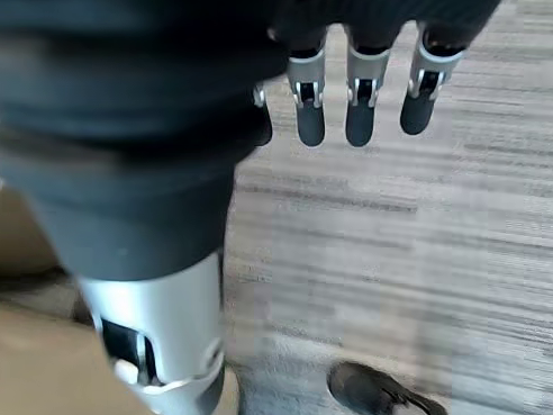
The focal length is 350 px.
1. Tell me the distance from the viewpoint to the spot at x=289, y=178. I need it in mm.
It's about 639 millimetres away.
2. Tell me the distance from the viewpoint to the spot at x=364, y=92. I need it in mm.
It's about 155 millimetres away.
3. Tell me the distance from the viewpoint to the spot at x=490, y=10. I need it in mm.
It's about 72 millimetres away.
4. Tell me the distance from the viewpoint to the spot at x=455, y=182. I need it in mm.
It's about 566 millimetres away.
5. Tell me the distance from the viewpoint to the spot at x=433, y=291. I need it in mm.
It's about 525 millimetres away.
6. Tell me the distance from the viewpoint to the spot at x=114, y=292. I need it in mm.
It's about 66 millimetres away.
